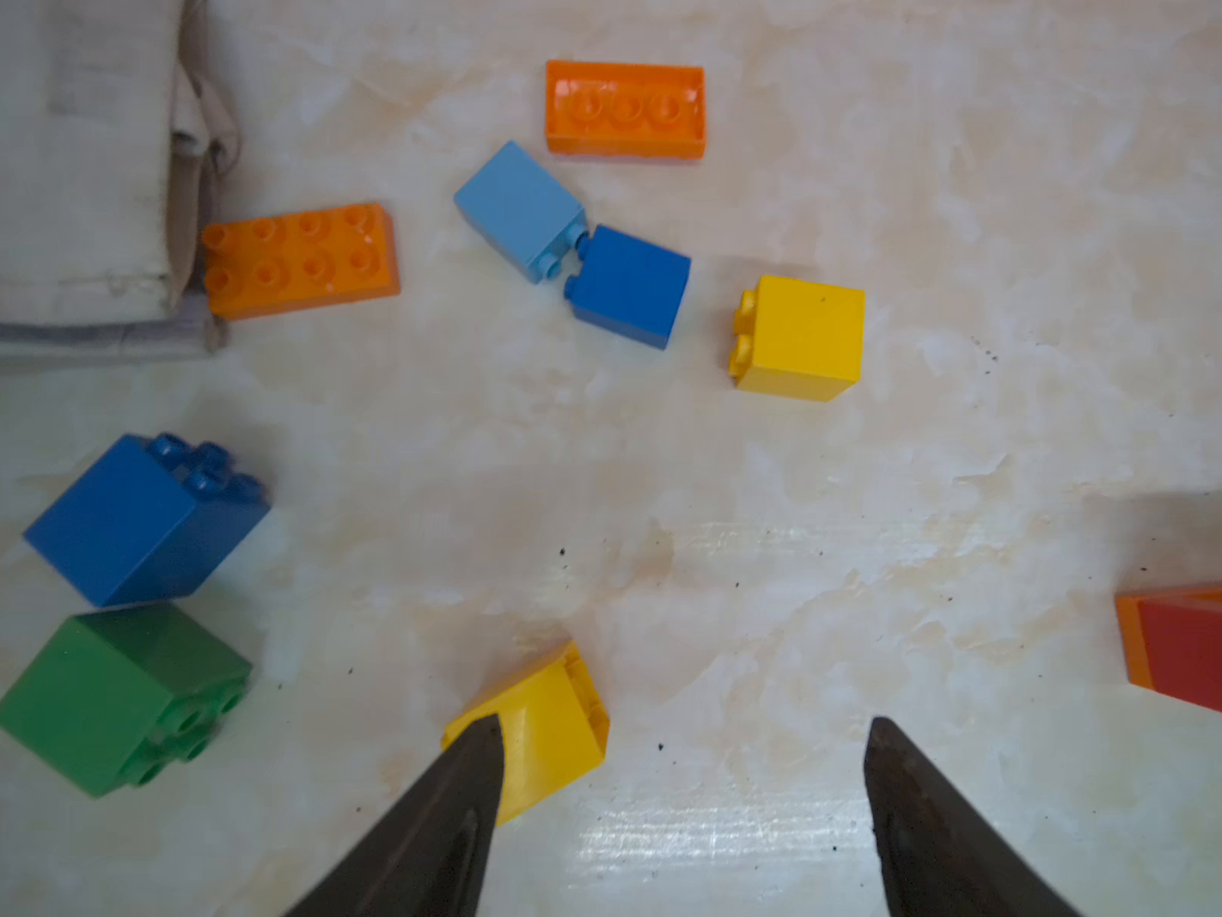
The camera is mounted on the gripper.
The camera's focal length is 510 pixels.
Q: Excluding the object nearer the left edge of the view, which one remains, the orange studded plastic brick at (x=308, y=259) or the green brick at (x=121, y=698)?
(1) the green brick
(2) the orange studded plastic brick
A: (2) the orange studded plastic brick
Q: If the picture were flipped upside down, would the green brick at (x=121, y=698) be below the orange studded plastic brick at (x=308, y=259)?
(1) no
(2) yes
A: (1) no
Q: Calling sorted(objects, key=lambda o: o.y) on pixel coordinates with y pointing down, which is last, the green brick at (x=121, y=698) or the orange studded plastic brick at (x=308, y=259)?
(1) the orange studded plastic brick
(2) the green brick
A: (2) the green brick
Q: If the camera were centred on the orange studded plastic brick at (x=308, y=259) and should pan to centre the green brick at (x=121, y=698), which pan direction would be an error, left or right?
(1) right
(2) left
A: (1) right
